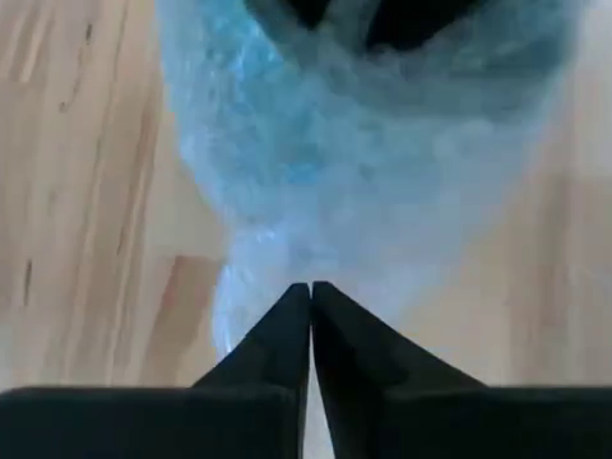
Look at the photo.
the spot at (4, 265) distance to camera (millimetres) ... 148
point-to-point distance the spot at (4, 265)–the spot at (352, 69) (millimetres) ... 171
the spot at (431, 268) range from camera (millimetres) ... 205
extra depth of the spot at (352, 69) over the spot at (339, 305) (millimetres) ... 113
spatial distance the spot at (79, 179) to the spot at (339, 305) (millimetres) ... 127
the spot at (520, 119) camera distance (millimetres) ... 230
